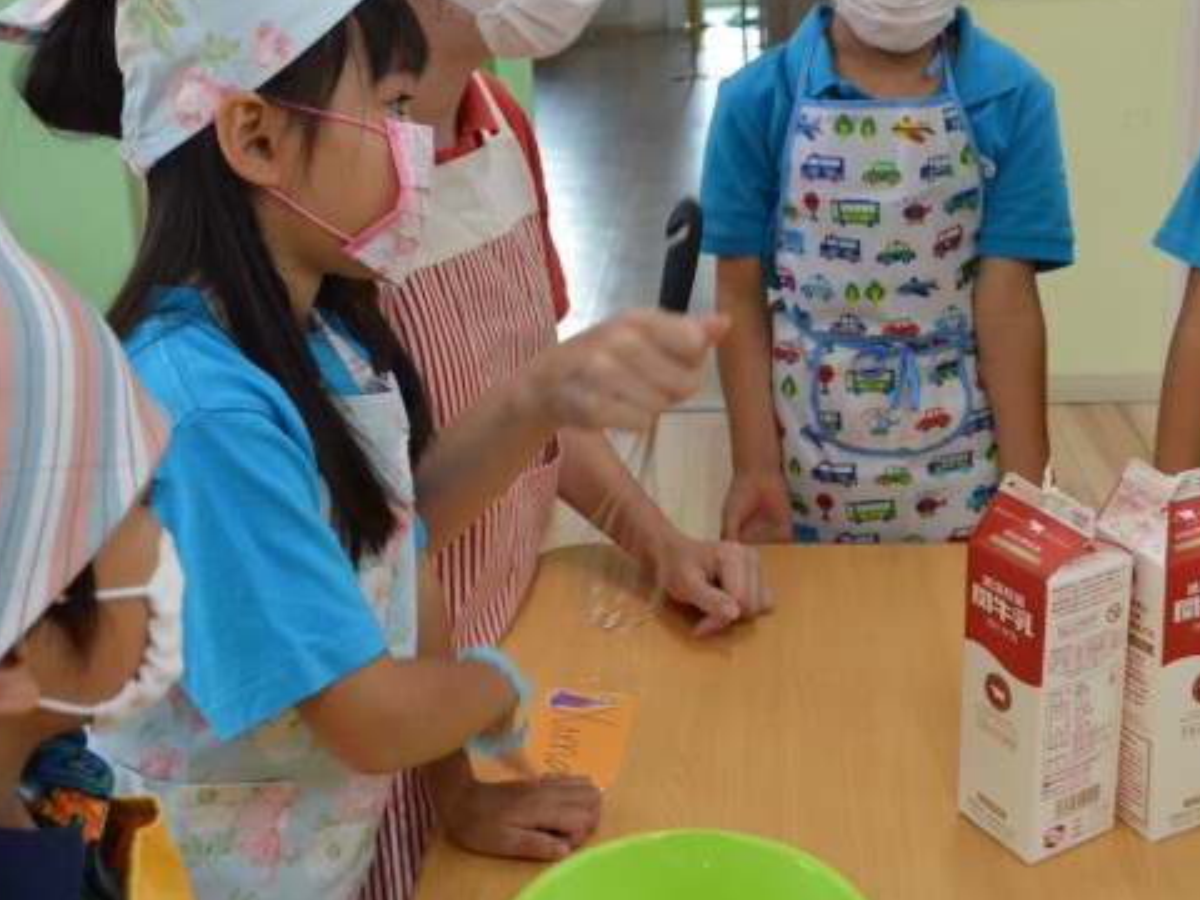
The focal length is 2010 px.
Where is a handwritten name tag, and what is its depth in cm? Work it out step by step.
Pixel: (571, 736)
Endpoints: (473, 773), (633, 711)
Size in pixels = √((633 - 473)² + (773 - 711)²) = 172 px
True size ≈ 10.5 cm
Depth = focal length × true size / size in pixels = 2010 × 10.5 / 172 = 122.7 cm
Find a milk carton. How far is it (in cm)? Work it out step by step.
Pixel: (1041, 671)
Endpoints: (1036, 861), (1046, 491)
Size in pixels = √((1046 - 1036)² + (861 - 491)²) = 370 px
True size ≈ 19.9 cm
Depth = focal length × true size / size in pixels = 2010 × 19.9 / 370 = 108.1 cm
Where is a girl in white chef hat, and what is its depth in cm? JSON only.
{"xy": [883, 188], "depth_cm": 166.4}
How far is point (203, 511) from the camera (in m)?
1.01
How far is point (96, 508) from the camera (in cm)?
90.2
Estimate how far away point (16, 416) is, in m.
0.87
